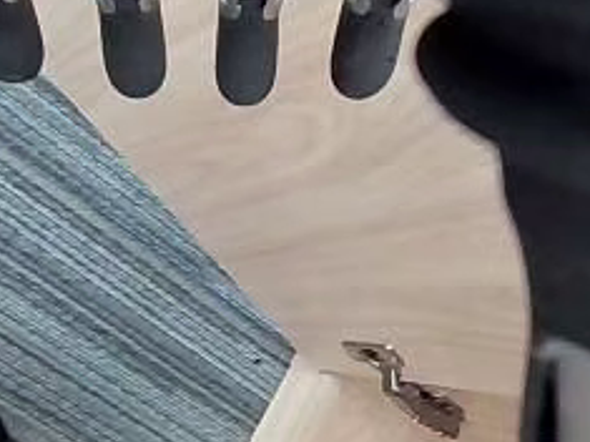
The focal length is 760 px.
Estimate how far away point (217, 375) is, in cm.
69.4
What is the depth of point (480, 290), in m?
0.405
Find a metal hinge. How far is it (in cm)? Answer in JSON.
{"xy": [418, 400], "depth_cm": 57.5}
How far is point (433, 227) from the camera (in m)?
0.391
